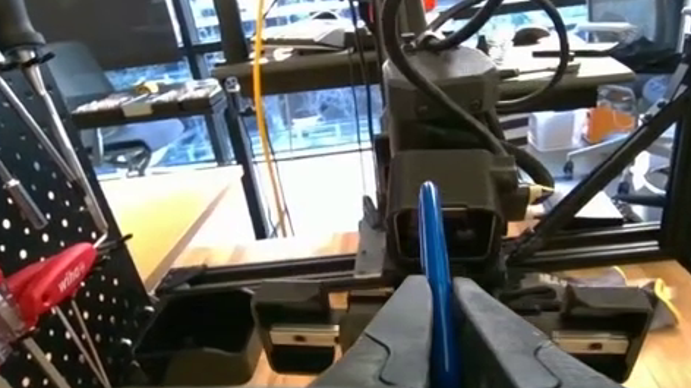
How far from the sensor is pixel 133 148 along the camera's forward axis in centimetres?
296.1

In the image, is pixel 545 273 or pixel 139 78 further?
pixel 139 78

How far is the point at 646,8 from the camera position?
2486mm

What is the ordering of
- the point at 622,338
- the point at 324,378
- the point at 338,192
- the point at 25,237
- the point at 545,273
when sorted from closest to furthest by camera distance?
1. the point at 324,378
2. the point at 622,338
3. the point at 25,237
4. the point at 545,273
5. the point at 338,192

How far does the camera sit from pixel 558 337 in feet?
0.673

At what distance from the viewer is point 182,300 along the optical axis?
1.718ft

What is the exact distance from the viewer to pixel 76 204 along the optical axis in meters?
0.410

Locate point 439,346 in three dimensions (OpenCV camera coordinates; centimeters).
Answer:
(1.8, 2.8, 8.6)

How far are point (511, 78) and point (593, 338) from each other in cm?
72.4

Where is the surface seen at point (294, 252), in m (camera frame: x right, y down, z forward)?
(-0.081, 0.096, 0.779)

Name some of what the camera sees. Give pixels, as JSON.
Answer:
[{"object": "blue-handled screwdriver", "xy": [431, 265]}]

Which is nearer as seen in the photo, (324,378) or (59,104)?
(324,378)

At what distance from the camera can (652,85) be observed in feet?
5.991

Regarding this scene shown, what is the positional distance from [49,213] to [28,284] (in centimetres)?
8.0

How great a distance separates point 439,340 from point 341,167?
10.549 ft

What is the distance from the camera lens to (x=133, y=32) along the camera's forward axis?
3246mm

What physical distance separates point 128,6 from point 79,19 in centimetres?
31.6

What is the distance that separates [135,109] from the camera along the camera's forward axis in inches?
73.59
